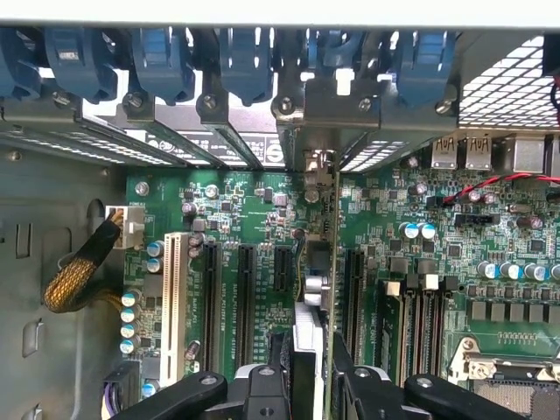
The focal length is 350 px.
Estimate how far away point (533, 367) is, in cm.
19.1
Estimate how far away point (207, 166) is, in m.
0.201
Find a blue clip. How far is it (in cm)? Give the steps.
Position in the image: (245, 62)
Edges: (221, 68), (270, 65)
Apparent span = sqrt((270 - 221)^2 + (68 - 65)^2) = 49 px
True span ≈ 1.1 cm
Depth = focal length * true span / apparent span = 350 * 1.1 / 49 = 7.9 cm
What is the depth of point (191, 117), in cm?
10.1
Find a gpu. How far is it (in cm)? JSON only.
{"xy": [322, 263], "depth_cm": 15.1}
